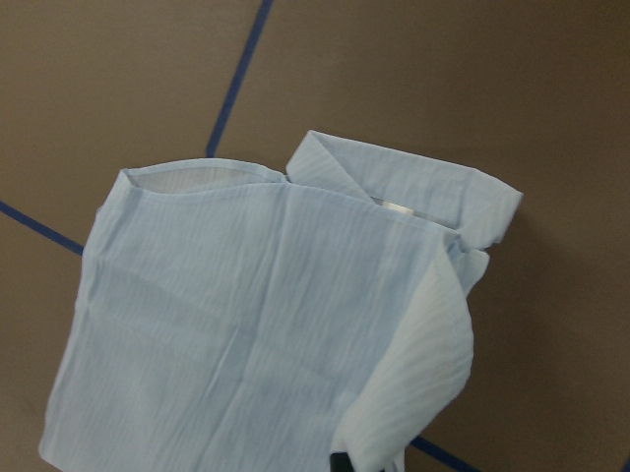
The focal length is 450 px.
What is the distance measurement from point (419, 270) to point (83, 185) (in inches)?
12.94

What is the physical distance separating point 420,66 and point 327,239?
0.155m

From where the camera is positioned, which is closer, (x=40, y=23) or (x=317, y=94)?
(x=317, y=94)

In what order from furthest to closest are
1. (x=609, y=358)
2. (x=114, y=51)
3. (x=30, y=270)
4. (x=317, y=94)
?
(x=30, y=270) > (x=114, y=51) > (x=317, y=94) > (x=609, y=358)

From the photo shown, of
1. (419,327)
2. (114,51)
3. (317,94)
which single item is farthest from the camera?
(114,51)

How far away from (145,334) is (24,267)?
15.6cm

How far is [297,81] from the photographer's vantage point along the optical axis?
381mm

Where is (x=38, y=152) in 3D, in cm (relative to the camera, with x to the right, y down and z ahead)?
(-27.9, -8.2, 45.7)

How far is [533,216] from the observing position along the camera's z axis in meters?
0.335

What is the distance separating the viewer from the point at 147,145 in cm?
42.0

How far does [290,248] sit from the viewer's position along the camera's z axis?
385 mm

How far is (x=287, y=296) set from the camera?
0.385 metres

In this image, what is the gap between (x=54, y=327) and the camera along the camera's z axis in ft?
1.485

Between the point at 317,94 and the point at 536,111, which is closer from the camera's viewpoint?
the point at 536,111

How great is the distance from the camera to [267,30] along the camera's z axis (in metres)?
0.387

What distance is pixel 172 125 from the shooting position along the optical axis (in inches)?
16.23

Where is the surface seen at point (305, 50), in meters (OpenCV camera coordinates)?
(-0.009, -0.153, 0.379)

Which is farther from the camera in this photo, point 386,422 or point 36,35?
point 36,35

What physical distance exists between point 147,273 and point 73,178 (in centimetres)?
12.5

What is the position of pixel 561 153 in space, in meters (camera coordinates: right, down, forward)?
(0.178, -0.059, 0.330)

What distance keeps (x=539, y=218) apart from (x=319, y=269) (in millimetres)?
172

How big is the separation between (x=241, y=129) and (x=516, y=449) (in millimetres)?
335

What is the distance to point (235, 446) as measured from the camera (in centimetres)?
40.0
